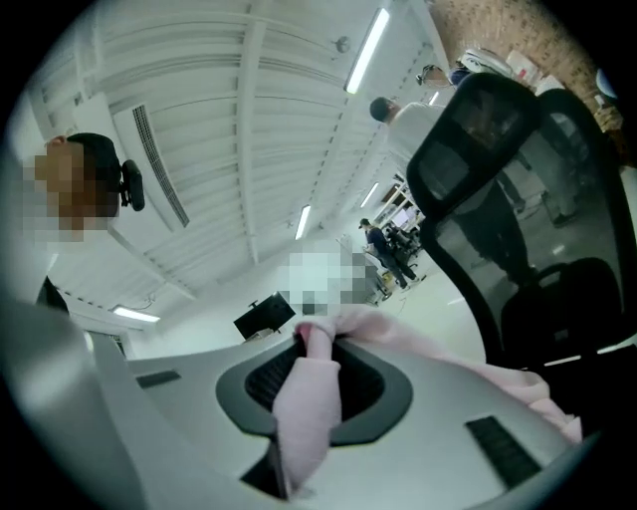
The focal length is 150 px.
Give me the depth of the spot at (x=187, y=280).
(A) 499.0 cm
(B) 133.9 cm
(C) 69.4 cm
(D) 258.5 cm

D

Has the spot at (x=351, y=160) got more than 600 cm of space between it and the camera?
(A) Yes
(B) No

B

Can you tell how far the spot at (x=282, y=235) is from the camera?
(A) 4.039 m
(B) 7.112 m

A

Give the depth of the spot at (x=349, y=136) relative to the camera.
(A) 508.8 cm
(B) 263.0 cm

B

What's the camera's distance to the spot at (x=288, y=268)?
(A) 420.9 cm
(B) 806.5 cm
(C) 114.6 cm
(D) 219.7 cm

A

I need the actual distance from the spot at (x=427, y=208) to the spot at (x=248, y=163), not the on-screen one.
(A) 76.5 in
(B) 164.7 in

A

